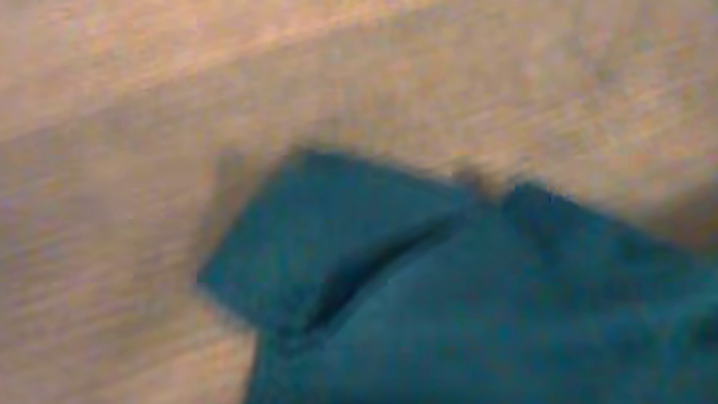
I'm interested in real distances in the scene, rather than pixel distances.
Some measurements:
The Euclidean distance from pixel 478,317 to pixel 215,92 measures 4.1 inches.
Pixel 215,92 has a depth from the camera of 8.1 inches.
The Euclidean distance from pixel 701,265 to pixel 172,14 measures 7.0 inches.
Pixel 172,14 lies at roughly 8.4 inches from the camera.
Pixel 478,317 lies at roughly 7.3 inches from the camera.
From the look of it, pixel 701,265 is 7.2 inches from the camera.
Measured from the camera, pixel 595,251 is 7.4 inches away.
